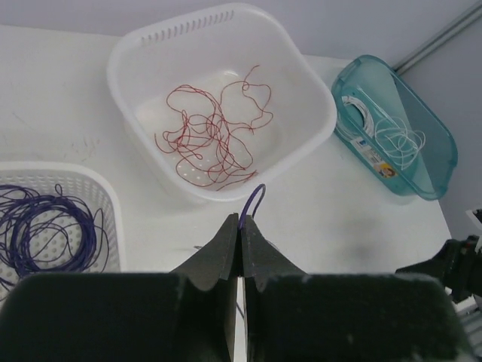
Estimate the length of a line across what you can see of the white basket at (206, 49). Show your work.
Real span ≈ 29.1 cm
Opposite edges: (168, 20), (272, 179)
Span in pixels = sqrt((272 - 168)^2 + (179 - 20)^2) = 190 px
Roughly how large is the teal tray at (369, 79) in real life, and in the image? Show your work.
Real span ≈ 37.7 cm
Opposite edges: (338, 75), (447, 189)
Span in pixels = sqrt((447 - 338)^2 + (189 - 75)^2) = 158 px
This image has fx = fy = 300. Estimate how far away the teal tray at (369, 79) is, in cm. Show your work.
Distance = focal length * real span / span in pixels = 300 * 37.7 / 158 = 71.6 cm
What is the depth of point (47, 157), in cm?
46.5
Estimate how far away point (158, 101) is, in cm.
55.8
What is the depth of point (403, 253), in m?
0.69
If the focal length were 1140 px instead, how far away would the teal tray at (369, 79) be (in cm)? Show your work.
Distance = focal length * real span / span in pixels = 1140 * 37.7 / 158 = 272.0 cm
